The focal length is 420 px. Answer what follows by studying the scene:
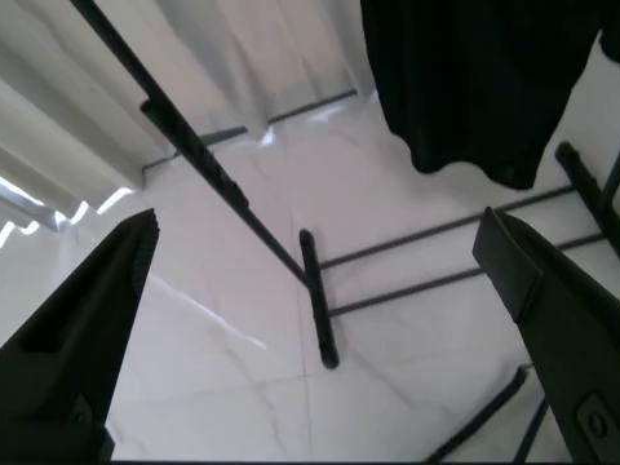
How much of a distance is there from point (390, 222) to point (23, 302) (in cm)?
137.6

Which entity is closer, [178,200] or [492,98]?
[492,98]

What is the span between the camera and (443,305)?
1067mm

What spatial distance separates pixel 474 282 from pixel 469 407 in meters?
0.30

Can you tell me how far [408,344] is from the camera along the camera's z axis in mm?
1046

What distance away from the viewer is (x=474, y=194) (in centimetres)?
118.4

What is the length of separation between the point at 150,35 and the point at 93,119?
38.9 centimetres

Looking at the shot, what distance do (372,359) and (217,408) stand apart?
436 mm

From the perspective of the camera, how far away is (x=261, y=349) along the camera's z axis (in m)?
1.15

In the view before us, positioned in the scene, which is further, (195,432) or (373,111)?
(373,111)

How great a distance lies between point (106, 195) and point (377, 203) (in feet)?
3.49

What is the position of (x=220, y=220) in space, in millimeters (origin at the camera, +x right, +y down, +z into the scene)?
(-310, -42, 1429)

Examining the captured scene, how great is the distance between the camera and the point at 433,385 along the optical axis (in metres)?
0.98

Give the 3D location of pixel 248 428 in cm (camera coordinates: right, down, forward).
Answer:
(-15.7, 50.1, 105.8)

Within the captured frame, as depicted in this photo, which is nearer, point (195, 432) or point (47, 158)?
point (195, 432)

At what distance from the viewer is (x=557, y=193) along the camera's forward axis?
43.48 inches

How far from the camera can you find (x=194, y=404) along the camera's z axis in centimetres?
113.0

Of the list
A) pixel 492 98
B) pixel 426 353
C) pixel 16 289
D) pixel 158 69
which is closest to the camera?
pixel 492 98

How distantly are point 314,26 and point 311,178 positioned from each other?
0.47m

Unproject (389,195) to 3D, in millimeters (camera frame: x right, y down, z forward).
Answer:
(234, -110, 1264)

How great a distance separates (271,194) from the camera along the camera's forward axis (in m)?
1.41

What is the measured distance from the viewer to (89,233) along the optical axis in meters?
1.58

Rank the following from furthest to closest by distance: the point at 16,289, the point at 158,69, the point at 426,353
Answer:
the point at 16,289 > the point at 158,69 > the point at 426,353
